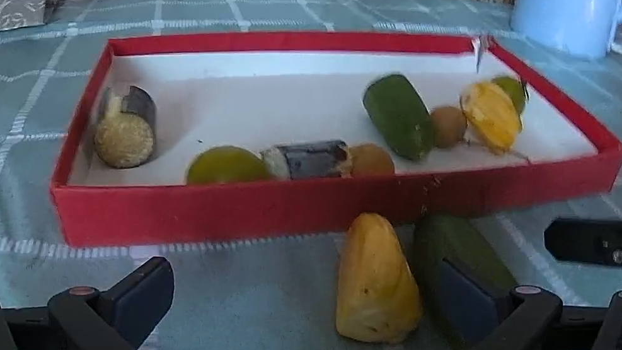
Question: How far should the pale blue kettle at x=570, y=5 move left/right, up/down and forward/back, in the camera's frame, to reach where the yellow fruit chunk at x=378, y=292 is?
Answer: Left 32.2 centimetres, down 23.7 centimetres, back 37.3 centimetres

Question: Looking at the gripper camera image, is the yellow fruit chunk wider than 1.1 centimetres? Return a boolean.
Answer: True

